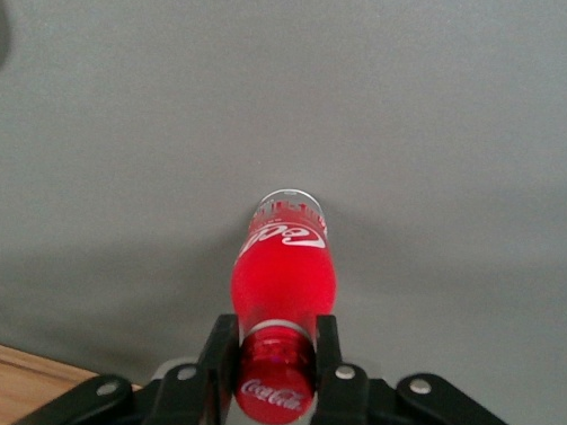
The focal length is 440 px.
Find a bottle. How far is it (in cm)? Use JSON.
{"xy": [284, 274], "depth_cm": 17.7}
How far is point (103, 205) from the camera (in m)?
0.304
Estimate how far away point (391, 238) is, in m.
0.322
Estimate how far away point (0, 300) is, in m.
0.313
